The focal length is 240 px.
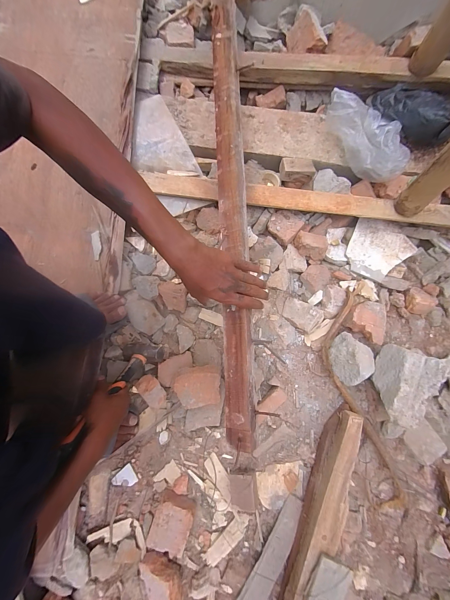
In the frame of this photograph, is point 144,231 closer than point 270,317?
Yes

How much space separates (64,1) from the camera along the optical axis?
2.055 ft

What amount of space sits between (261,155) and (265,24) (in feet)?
1.37

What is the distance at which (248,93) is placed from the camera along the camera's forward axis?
0.73 metres

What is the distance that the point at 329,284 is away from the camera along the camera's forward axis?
631mm

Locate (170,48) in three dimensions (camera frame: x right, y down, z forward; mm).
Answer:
(-156, -725, 698)

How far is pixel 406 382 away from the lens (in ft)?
1.58

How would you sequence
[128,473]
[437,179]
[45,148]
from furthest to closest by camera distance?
[128,473] > [437,179] > [45,148]

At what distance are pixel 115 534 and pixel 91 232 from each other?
713 millimetres

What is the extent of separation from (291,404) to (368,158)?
634 mm

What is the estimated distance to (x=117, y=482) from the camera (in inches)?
22.03

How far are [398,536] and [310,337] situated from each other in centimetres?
47.0

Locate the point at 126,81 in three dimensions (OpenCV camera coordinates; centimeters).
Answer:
(-25.4, -56.5, 62.6)

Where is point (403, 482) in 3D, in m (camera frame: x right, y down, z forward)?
(0.415, 0.424, 0.563)

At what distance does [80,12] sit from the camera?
24.72 inches

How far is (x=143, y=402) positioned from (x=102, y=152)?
1.739ft

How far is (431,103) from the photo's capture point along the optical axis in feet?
1.90

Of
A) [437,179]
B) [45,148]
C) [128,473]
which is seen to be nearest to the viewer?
[45,148]

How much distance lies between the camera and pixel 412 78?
0.61 meters

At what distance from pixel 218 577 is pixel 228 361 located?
527 mm

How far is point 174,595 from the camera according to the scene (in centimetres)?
50.0

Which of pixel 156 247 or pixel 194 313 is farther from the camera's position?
pixel 194 313

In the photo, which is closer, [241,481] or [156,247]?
[156,247]
